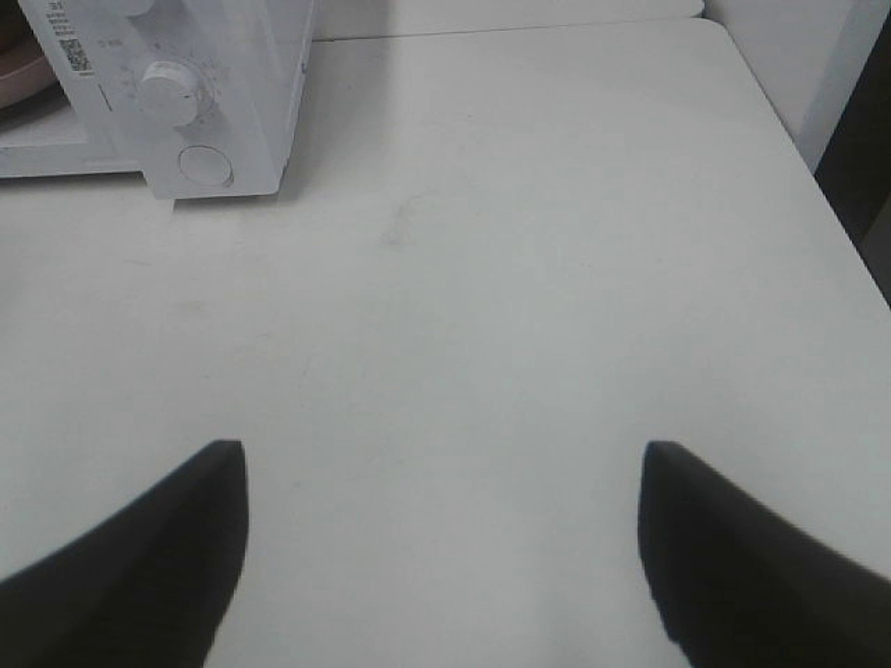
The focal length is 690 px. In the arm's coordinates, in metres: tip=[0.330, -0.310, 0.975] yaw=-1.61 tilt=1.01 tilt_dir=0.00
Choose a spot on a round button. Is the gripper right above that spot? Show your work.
Round button: pixel (205, 166)
Spot straight below the gripper: below the picture
Offset right in the picture: about -0.176 m
Offset up in the picture: about 0.331 m
Picture right, in the arm's axes = (cos(yaw), sin(yaw)) = (cos(-1.61), sin(-1.61)) = (-0.039, -0.999)
Picture up, in the arm's axes = (-sin(yaw), cos(yaw)) = (0.999, -0.039)
Move = offset right * picture right + offset up * picture up = -0.176 * (-0.039, -0.999) + 0.331 * (0.999, -0.039) = (0.338, 0.163) m
Target = tip + move = (0.330, -0.310) + (0.338, 0.163) = (0.668, -0.147) m
Distance to move = sqrt(0.338^2 + 0.163^2) = 0.375 m
Lined up (within 0.02 m)? 0.375 >= 0.02, so no
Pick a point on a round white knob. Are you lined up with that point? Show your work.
Round white knob: pixel (174, 96)
Spot straight below the gripper: below the picture
Offset right in the picture: about -0.171 m
Offset up in the picture: about 0.319 m
Picture right, in the arm's axes = (cos(yaw), sin(yaw)) = (cos(-1.61), sin(-1.61)) = (-0.039, -0.999)
Picture up, in the arm's axes = (-sin(yaw), cos(yaw)) = (0.999, -0.039)
Move = offset right * picture right + offset up * picture up = -0.171 * (-0.039, -0.999) + 0.319 * (0.999, -0.039) = (0.325, 0.158) m
Target = tip + move = (0.330, -0.310) + (0.325, 0.158) = (0.655, -0.152) m
Distance to move = sqrt(0.325^2 + 0.158^2) = 0.361 m
Lined up (within 0.02 m)? 0.361 >= 0.02, so no
